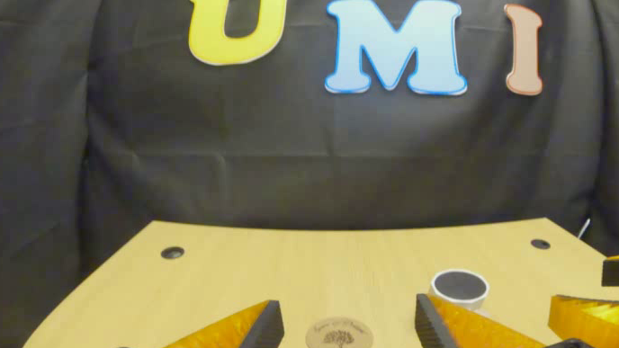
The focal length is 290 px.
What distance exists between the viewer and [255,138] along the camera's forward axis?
86.9cm

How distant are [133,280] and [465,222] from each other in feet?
3.29

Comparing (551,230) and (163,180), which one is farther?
(163,180)

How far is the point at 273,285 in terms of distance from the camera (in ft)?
1.77

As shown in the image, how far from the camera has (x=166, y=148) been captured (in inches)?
35.27

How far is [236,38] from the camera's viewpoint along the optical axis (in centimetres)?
80.7

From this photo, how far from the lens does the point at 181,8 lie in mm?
791

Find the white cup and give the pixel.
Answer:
(460, 286)

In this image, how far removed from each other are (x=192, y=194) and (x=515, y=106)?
1.15 meters

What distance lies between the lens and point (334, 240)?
718 mm

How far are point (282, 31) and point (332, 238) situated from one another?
2.324 feet

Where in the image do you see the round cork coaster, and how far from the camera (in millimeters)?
[339,337], 388 millimeters

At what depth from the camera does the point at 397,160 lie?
33.43 inches

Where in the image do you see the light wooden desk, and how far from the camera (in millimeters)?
(258, 277), 566 millimeters

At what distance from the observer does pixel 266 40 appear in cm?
80.4

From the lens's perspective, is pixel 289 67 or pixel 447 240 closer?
pixel 447 240

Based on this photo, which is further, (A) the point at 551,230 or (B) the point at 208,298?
(A) the point at 551,230

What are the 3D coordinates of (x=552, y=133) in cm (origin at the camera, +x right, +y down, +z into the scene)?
(88.2, -17.2, 76.8)

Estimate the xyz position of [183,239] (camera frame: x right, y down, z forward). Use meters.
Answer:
(-0.351, 0.201, 0.720)

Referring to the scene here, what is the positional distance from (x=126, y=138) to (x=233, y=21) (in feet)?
1.95
